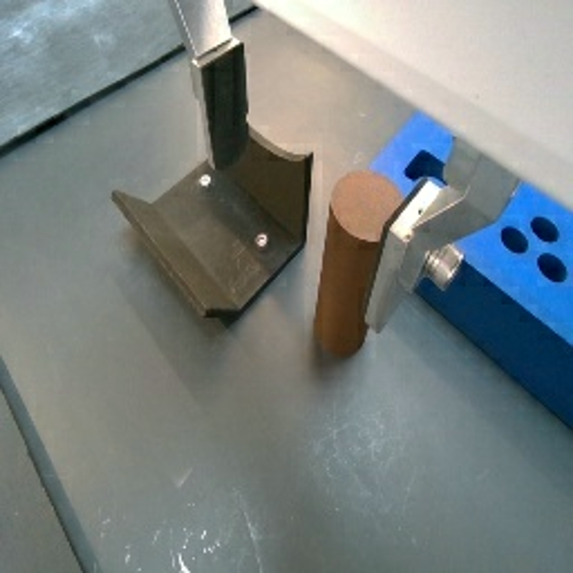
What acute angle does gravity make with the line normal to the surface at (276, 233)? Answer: 0°
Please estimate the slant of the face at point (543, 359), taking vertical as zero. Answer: 2°
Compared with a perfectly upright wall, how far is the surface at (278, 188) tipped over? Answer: 1°
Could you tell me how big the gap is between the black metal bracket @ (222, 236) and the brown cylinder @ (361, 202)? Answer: 4.3 cm
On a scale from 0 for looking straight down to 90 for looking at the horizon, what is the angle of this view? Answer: 35°
